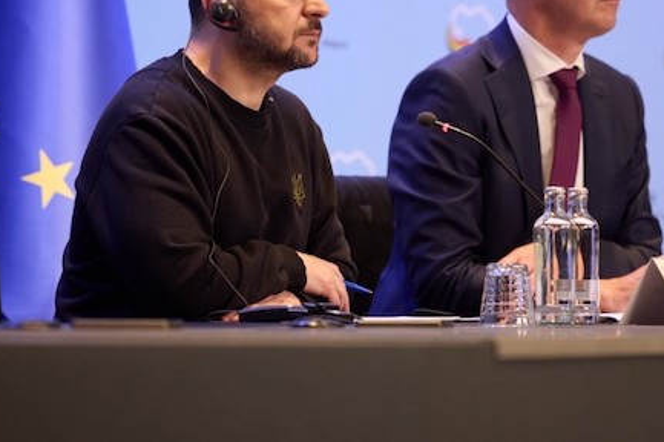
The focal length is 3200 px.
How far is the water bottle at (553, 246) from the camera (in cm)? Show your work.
Endpoints: (554, 186), (553, 323)
True size ≈ 23.9 cm
Size in the image = √((554 - 553)² + (323 - 186)²) = 137 px
Distance from the camera = focal length · true size / size in the image = 3200 · 23.9 / 137 = 558.2 cm
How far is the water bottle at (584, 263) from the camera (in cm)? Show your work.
Endpoints: (581, 187), (589, 323)
True size ≈ 23.9 cm
Size in the image = √((589 - 581)² + (323 - 187)²) = 136 px
Distance from the camera = focal length · true size / size in the image = 3200 · 23.9 / 136 = 562.4 cm
